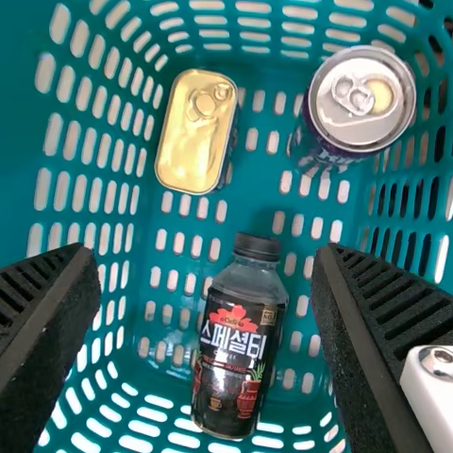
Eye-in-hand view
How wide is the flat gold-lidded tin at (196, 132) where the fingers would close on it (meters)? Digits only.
0.057
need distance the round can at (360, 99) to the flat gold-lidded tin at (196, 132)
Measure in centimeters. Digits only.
14.8
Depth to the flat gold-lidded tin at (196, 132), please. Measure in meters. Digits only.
0.304
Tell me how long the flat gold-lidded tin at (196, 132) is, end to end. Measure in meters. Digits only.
0.102
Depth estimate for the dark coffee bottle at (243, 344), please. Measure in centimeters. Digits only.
28.3
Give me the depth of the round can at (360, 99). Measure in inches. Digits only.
7.5
